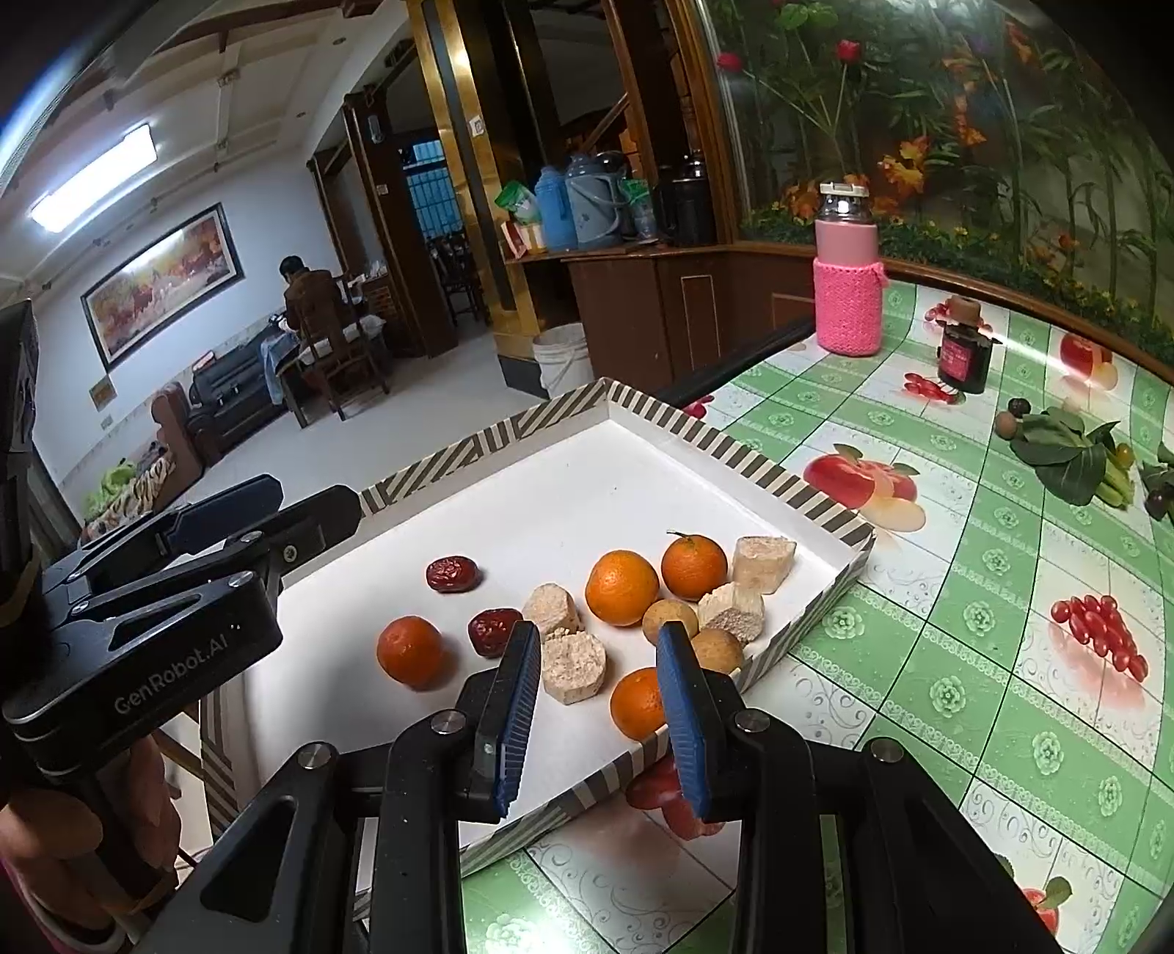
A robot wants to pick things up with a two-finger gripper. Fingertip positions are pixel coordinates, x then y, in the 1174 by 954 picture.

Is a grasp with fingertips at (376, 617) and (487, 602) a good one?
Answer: No

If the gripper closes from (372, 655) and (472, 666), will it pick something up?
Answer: Yes

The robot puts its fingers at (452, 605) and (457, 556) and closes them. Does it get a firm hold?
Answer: Yes

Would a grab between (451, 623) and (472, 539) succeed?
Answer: Yes

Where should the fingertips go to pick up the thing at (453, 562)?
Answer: [[398, 591], [516, 570]]

